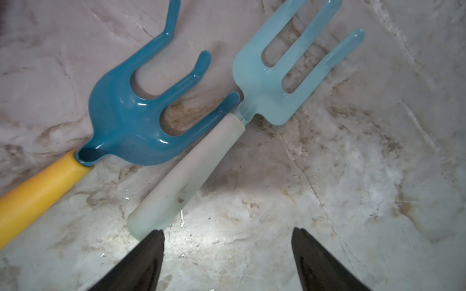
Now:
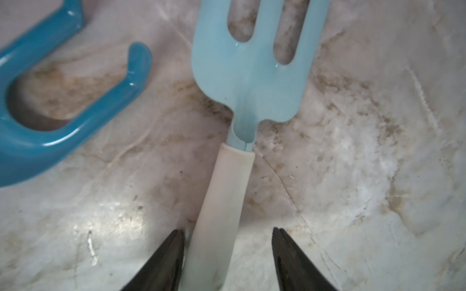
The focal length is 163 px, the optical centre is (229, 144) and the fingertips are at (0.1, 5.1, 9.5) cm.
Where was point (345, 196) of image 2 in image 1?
[358, 196]
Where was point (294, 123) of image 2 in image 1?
[315, 138]
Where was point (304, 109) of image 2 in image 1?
[322, 129]
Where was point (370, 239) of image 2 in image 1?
[385, 239]
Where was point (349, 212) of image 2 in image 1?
[363, 211]
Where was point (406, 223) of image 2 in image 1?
[419, 228]
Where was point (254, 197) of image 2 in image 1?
[288, 189]
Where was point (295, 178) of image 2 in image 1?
[318, 178]
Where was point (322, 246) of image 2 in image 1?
[342, 237]
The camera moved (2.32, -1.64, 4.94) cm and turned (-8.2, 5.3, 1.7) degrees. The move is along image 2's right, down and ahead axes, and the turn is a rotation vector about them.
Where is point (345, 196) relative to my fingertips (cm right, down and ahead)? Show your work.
In image 1: (358, 196)
Lens distortion: small
Corrected for the turn = (358, 196) rotated by (8.2, -5.3, -1.7) degrees = (333, 166)
Parallax in y = 166 − 196 = -30 px
Pixels from centre = 166 − 144 = 22 px
Depth = (focal length × move down − pixels from centre × move ahead) / parallax = (163 × (-1.64) − 22 × 4.94) / (-30) = (-267.32 − 108.68) / (-30) = -376 / (-30) = 12.5 cm
Right of the camera ≈ 8.9 cm
Down from the camera ≈ 3.7 cm
From the fingertips = (right, down, depth) − fingertips = (8.9, 3.7, 12.5) − (0.1, 5.1, 9.5) = (8.8, -1.4, 3.0) cm
Would closing now pinch that exact spot? no
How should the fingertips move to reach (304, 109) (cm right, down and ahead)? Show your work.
In image 1: (322, 129)
Lens distortion: small
Corrected for the turn = (322, 129) rotated by (8.2, -5.3, -1.7) degrees = (304, 104)
Parallax in y = 104 − 109 = -5 px, too small to triangulate
Estimated depth ≈ 10.0 cm
Right of the camera = (x − centre x) × depth / focal length = (304 − 229) × 10.0 / 163 = 4.6 cm
Down from the camera = (y − centre y) × depth / focal length = (109 − 144) × 10.0 / 163 = -2.1 cm
From the fingertips = (right, down, depth) − fingertips = (4.6, -2.1, 10.0) − (0.1, 5.1, 9.5) = (4.5, -7.2, 0.5) cm
Would closing now pinch that exact spot? no
